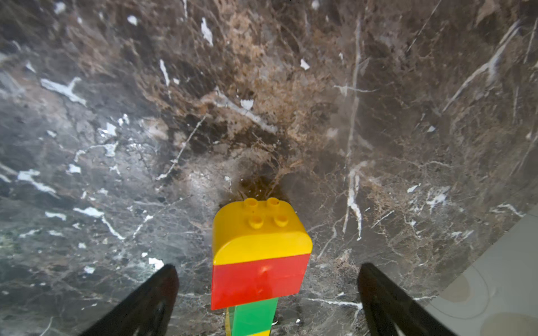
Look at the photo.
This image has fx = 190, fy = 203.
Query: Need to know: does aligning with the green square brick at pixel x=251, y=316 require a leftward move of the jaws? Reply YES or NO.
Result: YES
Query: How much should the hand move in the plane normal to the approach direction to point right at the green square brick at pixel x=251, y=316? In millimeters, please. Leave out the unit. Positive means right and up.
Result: [-13, -65]
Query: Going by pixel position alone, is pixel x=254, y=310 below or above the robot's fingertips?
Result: below
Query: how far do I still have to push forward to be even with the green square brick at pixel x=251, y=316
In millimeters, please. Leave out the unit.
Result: 15
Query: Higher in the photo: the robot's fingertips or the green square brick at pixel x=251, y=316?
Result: the robot's fingertips
